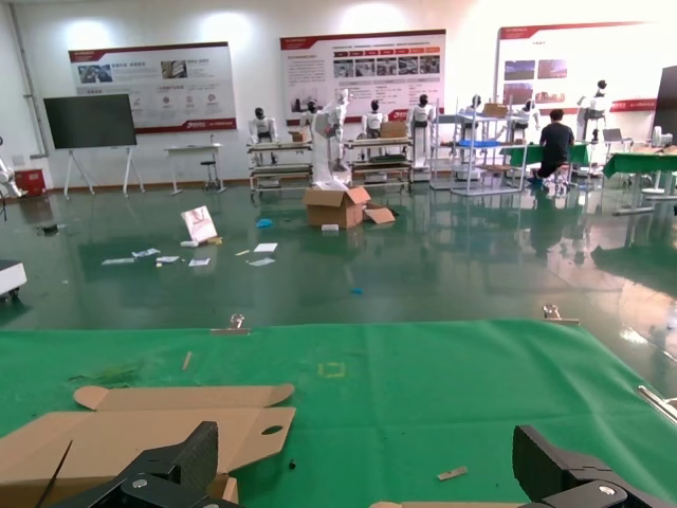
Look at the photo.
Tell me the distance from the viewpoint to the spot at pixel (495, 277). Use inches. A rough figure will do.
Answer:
The spot at pixel (495, 277) sits about 132 in away.
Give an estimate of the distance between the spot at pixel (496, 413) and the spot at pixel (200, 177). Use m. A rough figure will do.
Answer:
It's about 7.62 m.
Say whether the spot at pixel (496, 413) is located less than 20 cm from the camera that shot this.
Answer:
nope
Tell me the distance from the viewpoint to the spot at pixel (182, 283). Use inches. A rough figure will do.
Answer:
It's roughly 133 in from the lens.
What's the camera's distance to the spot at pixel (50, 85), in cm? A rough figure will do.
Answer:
Looks like 662 cm.
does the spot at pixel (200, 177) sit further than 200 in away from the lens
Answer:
yep
